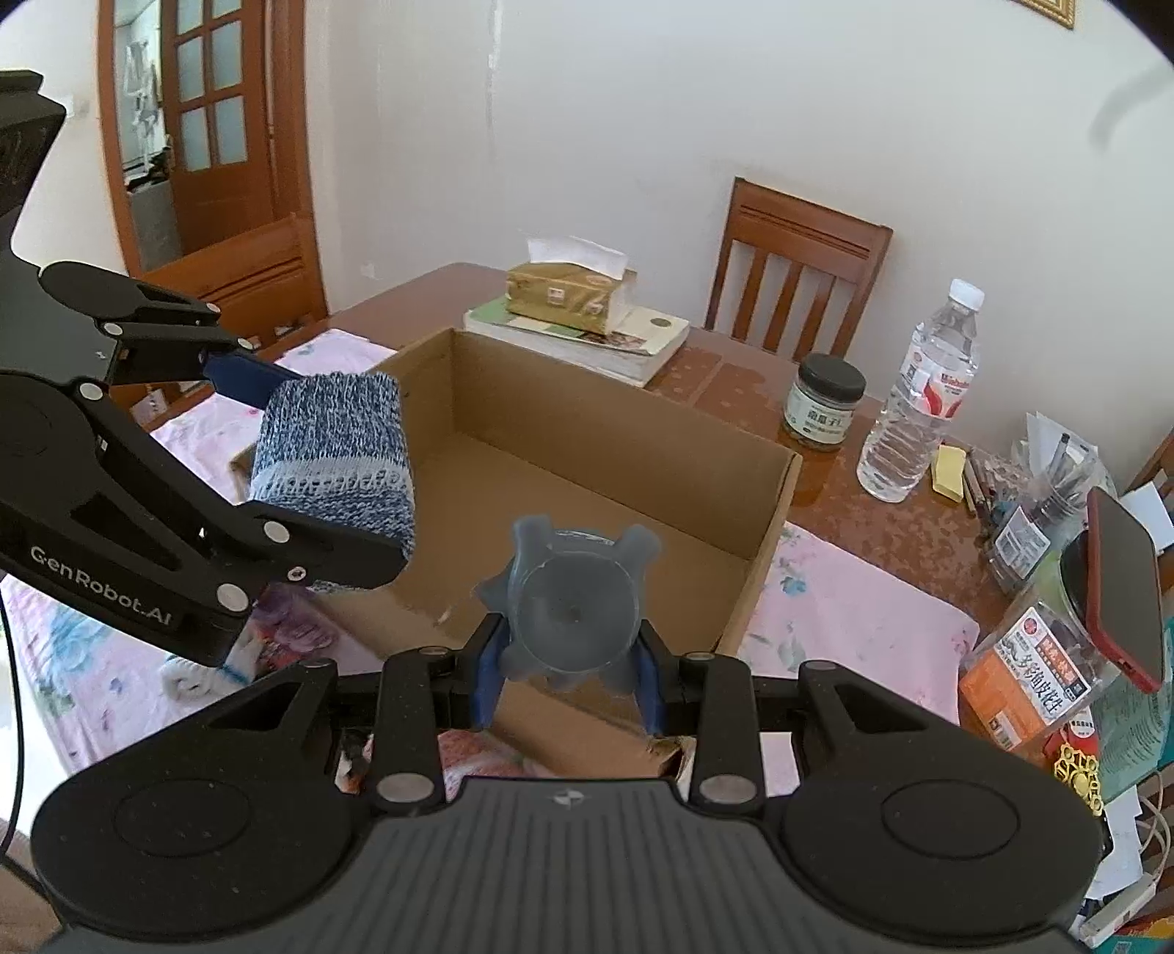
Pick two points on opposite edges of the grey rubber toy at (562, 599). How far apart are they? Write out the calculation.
True size ≈ 3.6 cm
Edges: (548, 678), (575, 529)
Size in pixels = √((575 − 548)² + (678 − 529)²) = 151 px
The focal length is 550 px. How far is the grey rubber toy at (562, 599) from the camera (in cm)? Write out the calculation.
Depth = focal length × true size ÷ size in pixels = 550 × 3.6 ÷ 151 = 13.1 cm
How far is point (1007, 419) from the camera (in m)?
1.00
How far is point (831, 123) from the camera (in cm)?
88.3
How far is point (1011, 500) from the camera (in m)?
0.46
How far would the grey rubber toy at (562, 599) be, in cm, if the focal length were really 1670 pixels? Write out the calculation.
Depth = focal length × true size ÷ size in pixels = 1670 × 3.6 ÷ 151 = 39.8 cm
